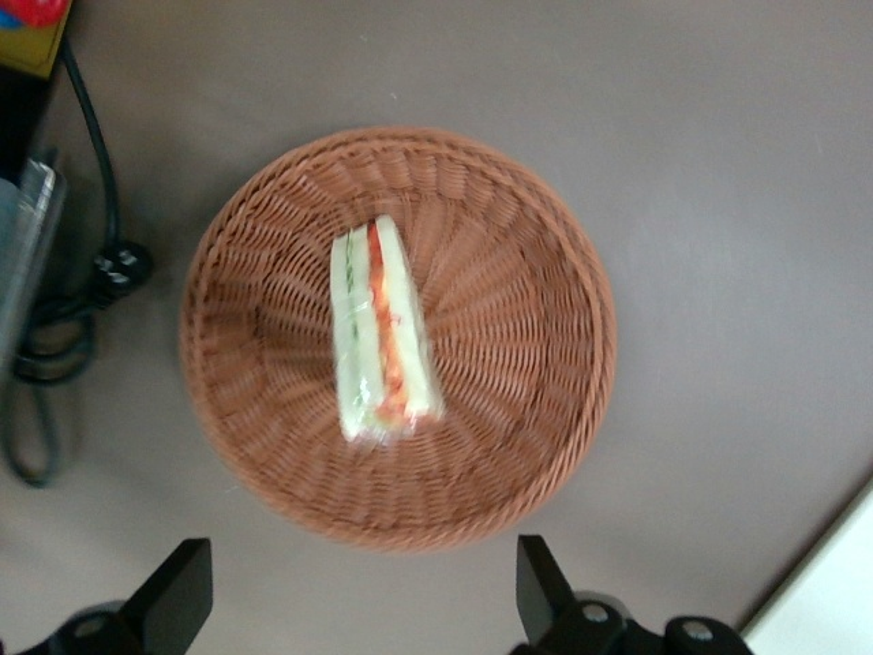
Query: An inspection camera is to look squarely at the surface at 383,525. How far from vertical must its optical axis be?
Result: 56°
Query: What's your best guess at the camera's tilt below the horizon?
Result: 78°
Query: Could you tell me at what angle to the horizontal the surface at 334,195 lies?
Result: 61°
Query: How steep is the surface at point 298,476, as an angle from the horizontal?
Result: 56°
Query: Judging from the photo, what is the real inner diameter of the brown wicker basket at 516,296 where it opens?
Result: 27 centimeters
